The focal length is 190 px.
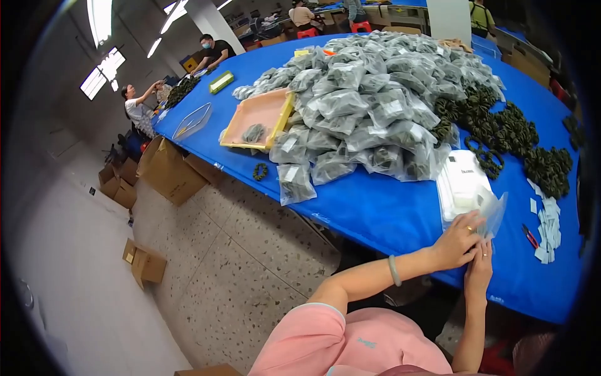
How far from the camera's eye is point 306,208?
54.1 cm

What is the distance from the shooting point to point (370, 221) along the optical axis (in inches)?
17.75

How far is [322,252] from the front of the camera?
46.96 inches

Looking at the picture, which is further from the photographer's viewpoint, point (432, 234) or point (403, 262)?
point (432, 234)

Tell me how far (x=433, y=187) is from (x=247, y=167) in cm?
64.3

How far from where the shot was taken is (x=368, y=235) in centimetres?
43.7

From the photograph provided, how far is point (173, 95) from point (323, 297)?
10.189 ft

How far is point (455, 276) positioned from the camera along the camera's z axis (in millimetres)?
296

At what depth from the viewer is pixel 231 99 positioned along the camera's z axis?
4.198ft

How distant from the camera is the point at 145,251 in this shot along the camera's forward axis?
146.2 cm

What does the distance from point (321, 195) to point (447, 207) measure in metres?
0.348

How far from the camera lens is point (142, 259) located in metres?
1.447

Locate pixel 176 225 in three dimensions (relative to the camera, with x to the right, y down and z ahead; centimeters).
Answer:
(-151.4, 42.8, 199.8)

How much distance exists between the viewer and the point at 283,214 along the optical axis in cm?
145.3

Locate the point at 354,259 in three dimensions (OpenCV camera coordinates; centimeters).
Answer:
(19.4, 24.0, 61.9)

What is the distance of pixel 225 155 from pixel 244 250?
88.1 cm

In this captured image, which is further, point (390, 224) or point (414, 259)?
point (390, 224)

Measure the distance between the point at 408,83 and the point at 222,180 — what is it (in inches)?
75.94

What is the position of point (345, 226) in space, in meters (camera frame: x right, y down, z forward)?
(0.117, 0.090, 0.469)

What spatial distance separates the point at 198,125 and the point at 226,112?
24.7cm
